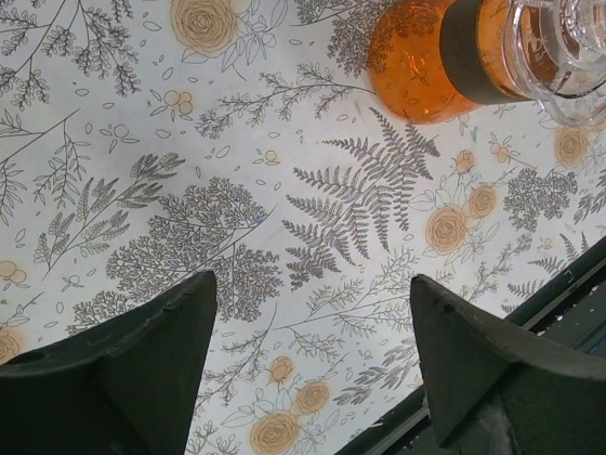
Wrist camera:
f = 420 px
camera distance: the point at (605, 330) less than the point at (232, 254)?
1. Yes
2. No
2. No
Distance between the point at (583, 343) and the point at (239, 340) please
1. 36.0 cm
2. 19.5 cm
1. 36.0 cm
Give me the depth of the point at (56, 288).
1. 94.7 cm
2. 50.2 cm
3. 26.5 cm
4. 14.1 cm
3. 26.5 cm
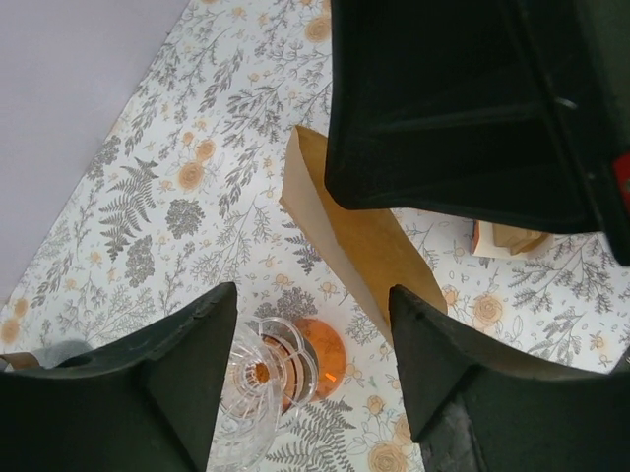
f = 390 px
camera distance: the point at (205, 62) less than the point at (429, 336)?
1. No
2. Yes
1. No
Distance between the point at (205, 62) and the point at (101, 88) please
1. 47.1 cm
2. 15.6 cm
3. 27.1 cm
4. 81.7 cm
2. 15.6 cm
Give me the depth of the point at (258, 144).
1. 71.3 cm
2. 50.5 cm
2. 50.5 cm
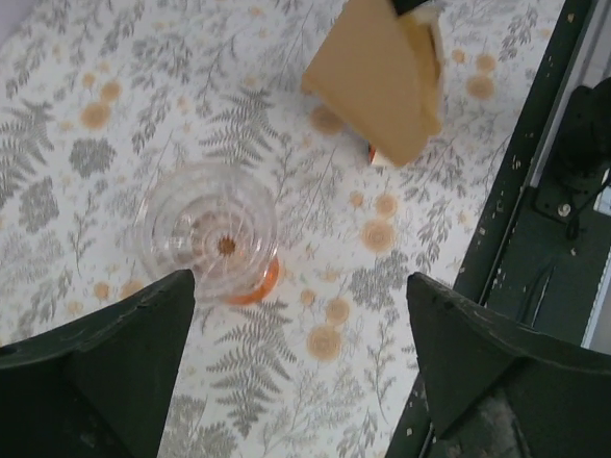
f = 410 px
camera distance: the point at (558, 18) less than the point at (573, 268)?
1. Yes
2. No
2. No
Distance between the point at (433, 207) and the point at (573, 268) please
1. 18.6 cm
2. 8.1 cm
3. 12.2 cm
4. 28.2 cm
1. 18.6 cm
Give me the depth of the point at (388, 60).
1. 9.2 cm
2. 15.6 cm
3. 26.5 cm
3. 26.5 cm
